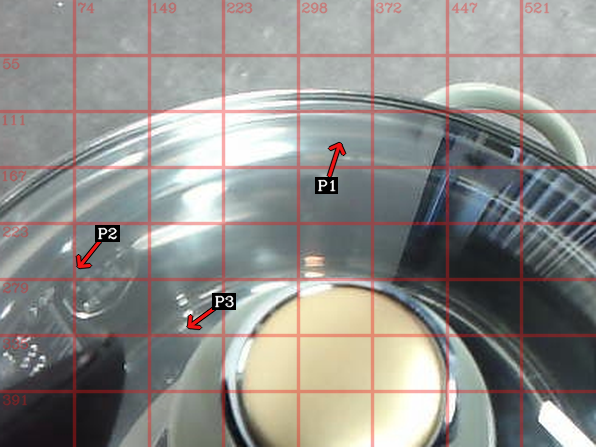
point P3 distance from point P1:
8.4 centimetres
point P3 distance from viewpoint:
25.6 centimetres
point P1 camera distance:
24.2 centimetres
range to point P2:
22.4 centimetres
